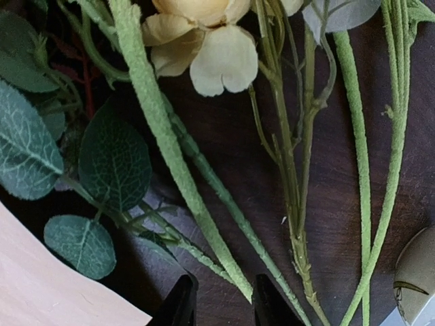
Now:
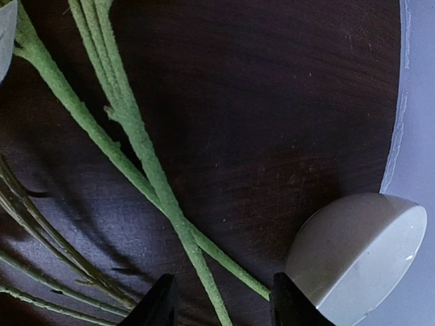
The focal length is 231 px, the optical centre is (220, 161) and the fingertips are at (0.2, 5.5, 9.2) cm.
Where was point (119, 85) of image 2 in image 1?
[405, 97]
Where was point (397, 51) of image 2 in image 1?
out of view
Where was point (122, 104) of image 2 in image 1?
[402, 110]
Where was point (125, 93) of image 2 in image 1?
[406, 104]
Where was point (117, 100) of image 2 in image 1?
[400, 105]
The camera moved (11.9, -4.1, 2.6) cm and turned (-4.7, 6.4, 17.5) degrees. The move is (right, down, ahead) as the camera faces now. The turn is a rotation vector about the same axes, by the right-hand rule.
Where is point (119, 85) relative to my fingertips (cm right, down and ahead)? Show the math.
Same point in image 1: (405, 97)
Lens distortion: too large to triangulate
Depth by eye ≈ 8.2 cm
Right of the camera ≈ -4.0 cm
Down from the camera ≈ -3.0 cm
From the fingertips = (right, down, depth) − fingertips = (-4.0, -3.0, 8.2) − (0.2, 5.5, 9.2) = (-4.2, -8.5, -1.0) cm
Between the fingers? no
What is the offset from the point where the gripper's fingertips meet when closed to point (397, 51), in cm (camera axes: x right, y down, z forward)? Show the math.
Same point in image 1: out of view, so can't triangulate
Depth by eye ≈ 14.0 cm
Right of the camera ≈ 15.1 cm
Down from the camera ≈ -9.3 cm
From the fingertips = (right, down, depth) − fingertips = (15.1, -9.3, 14.0) − (0.2, 5.5, 9.2) = (14.9, -14.8, 4.8) cm
Between the fingers? no
